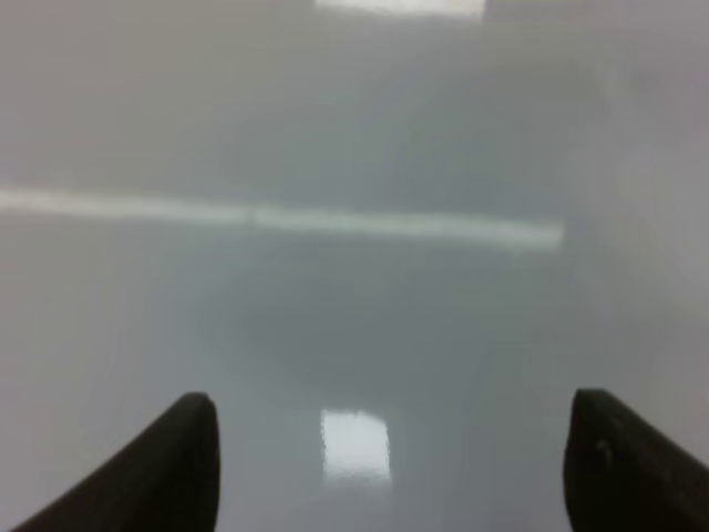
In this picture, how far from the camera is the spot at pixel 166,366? 27.5 cm
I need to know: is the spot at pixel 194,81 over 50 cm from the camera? no
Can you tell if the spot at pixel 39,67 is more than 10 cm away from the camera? yes
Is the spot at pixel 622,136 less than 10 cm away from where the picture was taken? no
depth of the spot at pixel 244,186 26.6 cm
